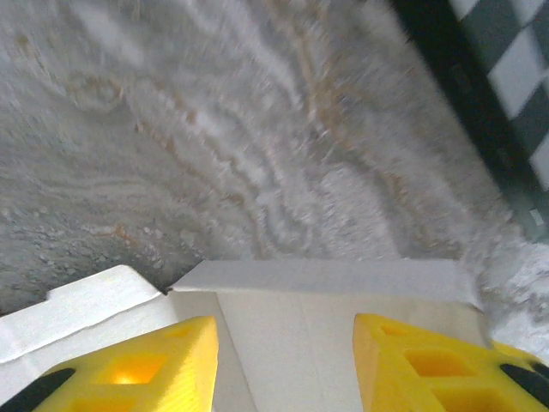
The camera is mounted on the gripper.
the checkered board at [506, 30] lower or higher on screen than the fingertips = higher
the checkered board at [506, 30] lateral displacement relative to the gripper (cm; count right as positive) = +13.3
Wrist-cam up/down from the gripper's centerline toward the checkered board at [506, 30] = up
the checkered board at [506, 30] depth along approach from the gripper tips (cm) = 15.8
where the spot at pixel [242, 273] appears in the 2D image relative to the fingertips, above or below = above
